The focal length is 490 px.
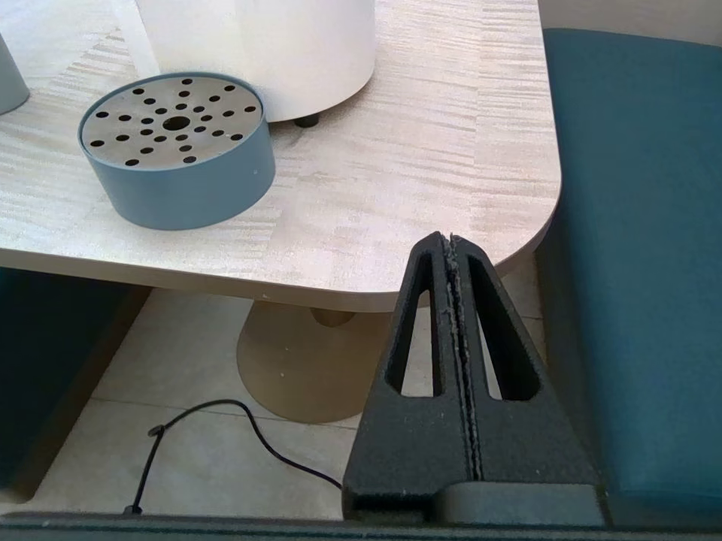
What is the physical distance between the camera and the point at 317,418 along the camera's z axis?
1.02 m

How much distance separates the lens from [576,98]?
1.03m

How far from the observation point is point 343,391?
106.0 cm

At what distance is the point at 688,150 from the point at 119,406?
127.9 centimetres

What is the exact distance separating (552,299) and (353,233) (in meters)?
0.64

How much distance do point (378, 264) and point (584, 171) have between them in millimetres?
707

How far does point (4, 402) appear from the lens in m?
0.83

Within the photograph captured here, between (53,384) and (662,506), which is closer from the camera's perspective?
(662,506)

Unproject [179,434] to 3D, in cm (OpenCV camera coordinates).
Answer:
(-36.9, 33.5, 101.8)

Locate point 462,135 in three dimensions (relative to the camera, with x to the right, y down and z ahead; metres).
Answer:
(0.087, -0.115, 0.408)

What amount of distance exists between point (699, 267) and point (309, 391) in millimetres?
772

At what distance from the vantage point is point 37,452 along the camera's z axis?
3.083 feet

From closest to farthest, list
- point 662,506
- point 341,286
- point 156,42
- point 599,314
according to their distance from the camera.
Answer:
point 341,286 → point 156,42 → point 662,506 → point 599,314

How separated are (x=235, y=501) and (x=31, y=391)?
1.332 feet

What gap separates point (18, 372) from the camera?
851 mm

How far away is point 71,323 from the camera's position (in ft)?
3.17

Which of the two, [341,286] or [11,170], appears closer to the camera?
[341,286]

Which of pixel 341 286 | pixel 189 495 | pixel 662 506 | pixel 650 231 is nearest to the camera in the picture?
pixel 341 286

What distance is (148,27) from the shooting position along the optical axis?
35.5 centimetres

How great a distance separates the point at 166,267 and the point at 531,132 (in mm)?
309

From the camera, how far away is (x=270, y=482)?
37.24 inches

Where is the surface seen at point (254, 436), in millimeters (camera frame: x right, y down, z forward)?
(-215, 338, 1005)

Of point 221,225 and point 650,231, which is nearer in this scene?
point 221,225
